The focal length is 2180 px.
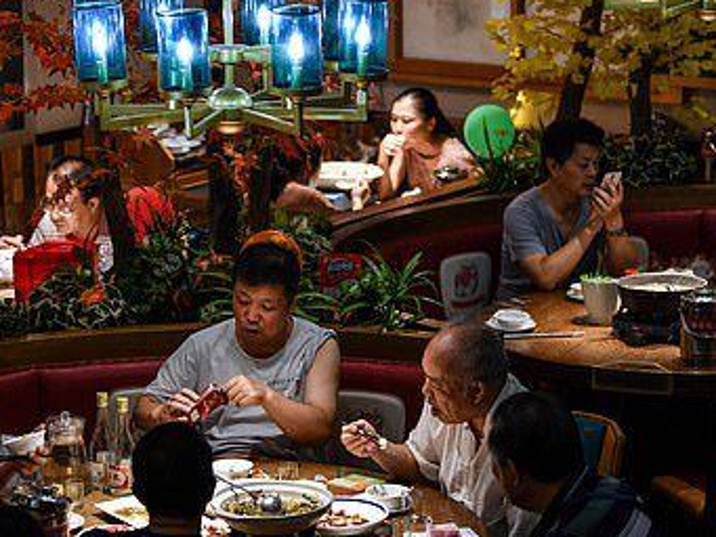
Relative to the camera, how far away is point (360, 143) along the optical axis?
38.5 ft

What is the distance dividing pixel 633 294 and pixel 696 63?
299 cm

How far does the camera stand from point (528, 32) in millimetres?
10035

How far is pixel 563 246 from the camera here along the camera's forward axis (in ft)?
26.1

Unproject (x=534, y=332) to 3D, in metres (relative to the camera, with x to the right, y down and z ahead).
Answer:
(0.59, 0.21, 7.31)

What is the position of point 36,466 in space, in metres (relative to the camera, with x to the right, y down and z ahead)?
(-0.81, 0.50, 5.51)

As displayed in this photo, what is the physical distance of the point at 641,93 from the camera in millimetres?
9885

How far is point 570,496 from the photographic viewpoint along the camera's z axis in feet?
14.1

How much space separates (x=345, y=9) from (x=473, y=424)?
1.15 meters

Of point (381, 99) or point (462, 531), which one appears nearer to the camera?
point (462, 531)

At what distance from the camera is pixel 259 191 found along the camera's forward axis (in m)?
7.47

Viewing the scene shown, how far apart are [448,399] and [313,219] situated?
6.79ft

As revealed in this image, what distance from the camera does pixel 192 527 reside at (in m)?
4.21

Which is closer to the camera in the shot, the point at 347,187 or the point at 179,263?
the point at 179,263

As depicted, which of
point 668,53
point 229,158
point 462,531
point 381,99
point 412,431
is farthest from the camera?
point 381,99

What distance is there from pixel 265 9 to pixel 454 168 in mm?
4369

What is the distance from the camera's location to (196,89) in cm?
568

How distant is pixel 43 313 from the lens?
21.9 ft

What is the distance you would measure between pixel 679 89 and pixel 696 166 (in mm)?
1594

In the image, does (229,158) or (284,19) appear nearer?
(284,19)

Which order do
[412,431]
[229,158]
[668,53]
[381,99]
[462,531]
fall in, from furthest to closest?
[381,99], [668,53], [229,158], [412,431], [462,531]

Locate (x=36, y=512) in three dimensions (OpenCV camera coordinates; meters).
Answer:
(-0.76, 0.58, 5.20)

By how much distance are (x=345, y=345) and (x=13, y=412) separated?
1015mm
